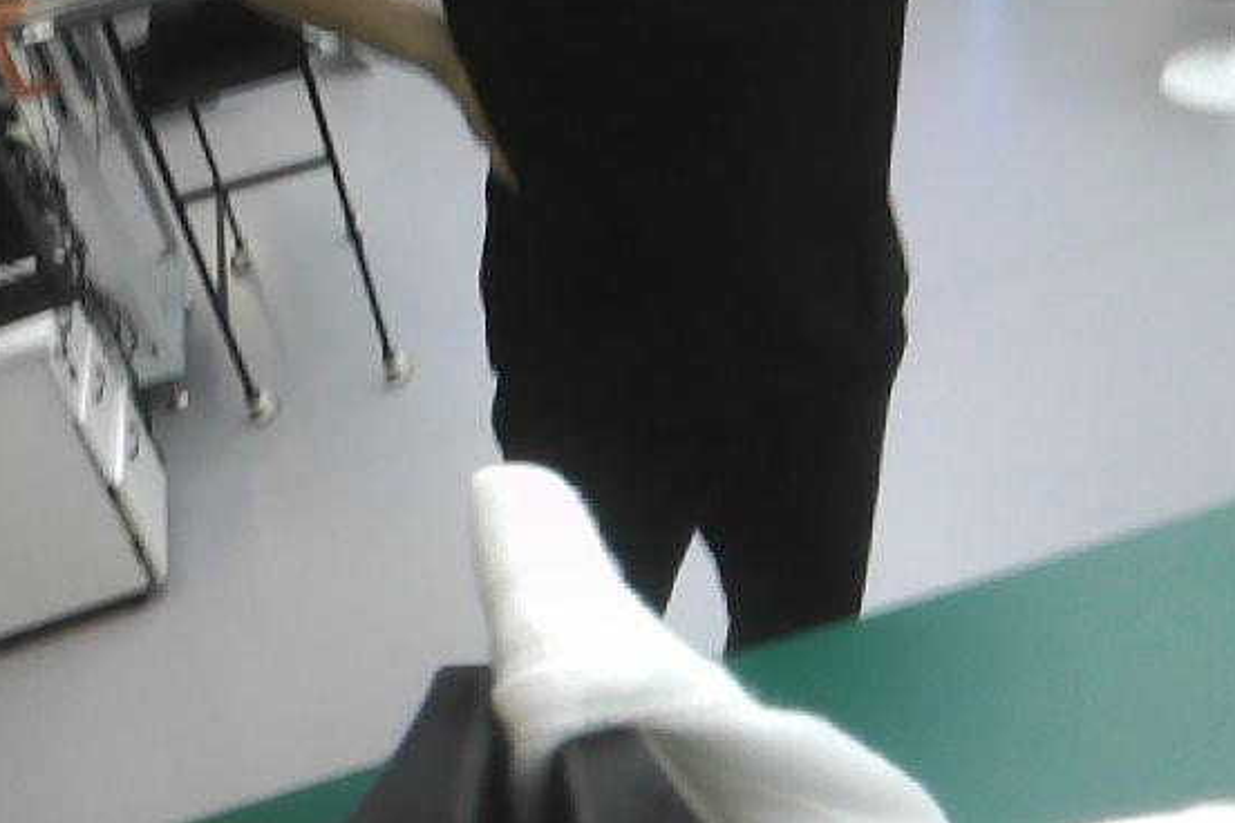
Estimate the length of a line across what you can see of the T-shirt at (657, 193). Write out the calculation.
Real size ≈ 29.2 cm
Endpoints: (488, 193), (887, 193)
Apparent size = 887 − 488 = 399 px
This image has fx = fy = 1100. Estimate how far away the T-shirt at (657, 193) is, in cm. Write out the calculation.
Depth = focal length × real size / apparent size = 1100 × 29.2 / 399 = 80.5 cm
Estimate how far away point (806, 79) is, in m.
0.710
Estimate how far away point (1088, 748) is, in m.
0.682
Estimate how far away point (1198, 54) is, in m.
3.103
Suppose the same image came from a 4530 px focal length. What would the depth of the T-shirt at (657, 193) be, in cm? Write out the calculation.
Depth = focal length × real size / apparent size = 4530 × 29.2 / 399 = 331.5 cm
